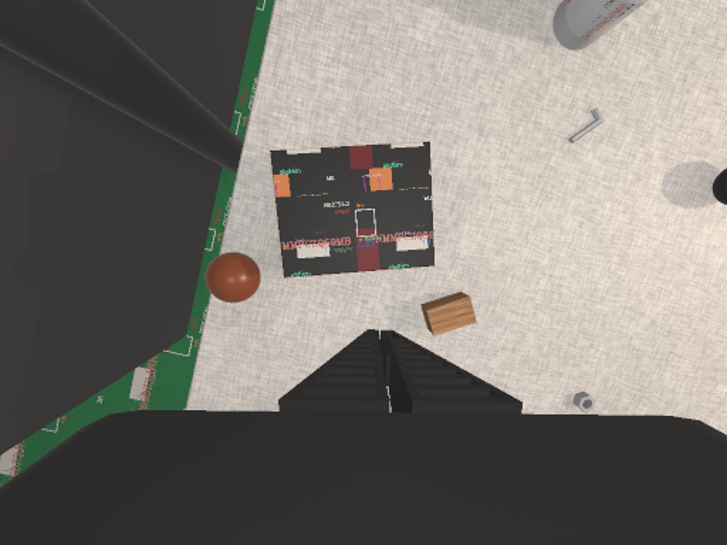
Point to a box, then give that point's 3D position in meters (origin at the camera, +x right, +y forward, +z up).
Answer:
(354,207), at (-0.007, 0.216, 0.047)

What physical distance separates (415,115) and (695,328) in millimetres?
358

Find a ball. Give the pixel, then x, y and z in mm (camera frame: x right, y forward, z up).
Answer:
(233, 277), at (-101, 230, -4)

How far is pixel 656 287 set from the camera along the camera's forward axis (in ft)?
0.98

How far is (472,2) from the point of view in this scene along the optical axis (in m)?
0.25

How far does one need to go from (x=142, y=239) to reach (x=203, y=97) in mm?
359

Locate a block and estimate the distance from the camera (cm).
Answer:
[449,312], 26.5 cm

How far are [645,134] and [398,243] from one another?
0.872 feet

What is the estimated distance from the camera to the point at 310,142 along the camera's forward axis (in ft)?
0.85

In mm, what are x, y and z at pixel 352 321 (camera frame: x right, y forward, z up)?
(-10, 283, -47)

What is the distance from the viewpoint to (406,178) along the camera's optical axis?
21.6 centimetres

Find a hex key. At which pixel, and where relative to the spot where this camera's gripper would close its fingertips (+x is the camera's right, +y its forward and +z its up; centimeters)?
(589,127), offset (19.6, 11.6, 16.7)

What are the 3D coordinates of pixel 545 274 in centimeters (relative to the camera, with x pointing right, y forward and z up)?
(17.8, 28.9, -0.2)

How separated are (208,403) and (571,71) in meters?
0.46

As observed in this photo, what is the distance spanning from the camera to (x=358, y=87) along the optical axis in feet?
0.84

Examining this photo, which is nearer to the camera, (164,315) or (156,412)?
(156,412)

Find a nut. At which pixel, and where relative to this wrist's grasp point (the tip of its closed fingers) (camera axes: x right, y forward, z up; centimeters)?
(587, 403), offset (22.2, 15.4, -9.9)

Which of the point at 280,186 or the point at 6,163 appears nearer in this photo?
the point at 280,186

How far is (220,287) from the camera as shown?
23.0cm

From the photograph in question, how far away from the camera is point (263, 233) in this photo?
0.878 feet

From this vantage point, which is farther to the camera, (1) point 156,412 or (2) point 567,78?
(2) point 567,78

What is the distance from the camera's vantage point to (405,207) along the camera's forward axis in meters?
0.22
